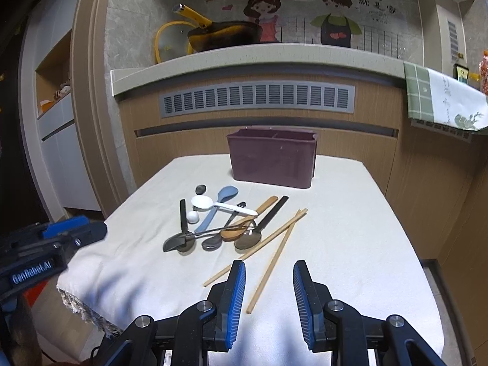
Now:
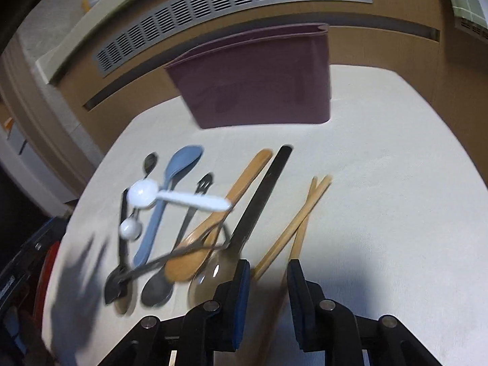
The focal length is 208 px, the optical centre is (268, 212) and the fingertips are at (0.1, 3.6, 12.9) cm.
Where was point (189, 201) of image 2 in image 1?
[235, 209]
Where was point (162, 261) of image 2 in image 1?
[218, 231]
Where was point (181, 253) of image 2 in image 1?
[230, 228]
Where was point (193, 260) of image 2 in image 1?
[235, 232]
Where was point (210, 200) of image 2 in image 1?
[247, 210]
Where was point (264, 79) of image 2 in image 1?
[279, 160]
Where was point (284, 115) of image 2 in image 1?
[285, 182]
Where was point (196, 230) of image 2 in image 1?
[238, 221]
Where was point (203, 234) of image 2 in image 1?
[242, 223]
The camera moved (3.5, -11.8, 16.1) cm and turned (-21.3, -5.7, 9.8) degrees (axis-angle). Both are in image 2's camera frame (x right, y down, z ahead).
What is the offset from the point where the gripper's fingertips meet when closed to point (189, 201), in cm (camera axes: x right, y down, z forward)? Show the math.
Same point in image 1: (235, 209)
Lens distortion: small
Without the rotation = (235, 209) rotated by (21.3, 5.7, -9.8) degrees = (247, 133)
Shift in y = 133 - 201 = -68 px
Pixels from centre = 133 - 212 = -79 px
Depth = (focal length * move down - pixels from centre * move ahead) / shift = (208 * (-11.8) - (-79) * 16.1) / (-68) = (-2454.4 - (-1271.9)) / (-68) = -1182.5 / (-68) = 17.4 cm
Right of the camera: about -6.9 cm
Down from the camera: about -1.0 cm
From the fingertips = (right, down, depth) - fingertips = (-6.9, -1.0, 17.4) - (0.1, 3.6, 12.9) = (-7.0, -4.6, 4.5) cm
If I closed now, would that point be between the fingertips? no
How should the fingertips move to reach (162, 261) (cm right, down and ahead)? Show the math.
Same point in image 1: (218, 231)
Lens distortion: large, but it has little effect on this depth
Without the rotation = (218, 231) rotated by (21.3, 5.7, -9.8) degrees = (236, 159)
Shift in y = 159 - 261 = -102 px
Pixels from centre = 159 - 212 = -53 px
Depth = (focal length * move down - pixels from centre * move ahead) / shift = (208 * (-11.8) - (-53) * 16.1) / (-102) = (-2454.4 - (-853.3)) / (-102) = -1601.1 / (-102) = 15.7 cm
Right of the camera: about -8.9 cm
Down from the camera: about 4.2 cm
From the fingertips = (right, down, depth) - fingertips = (-8.9, 4.2, 15.7) - (0.1, 3.6, 12.9) = (-9.0, 0.6, 2.8) cm
If I closed now, would that point be between the fingertips? no
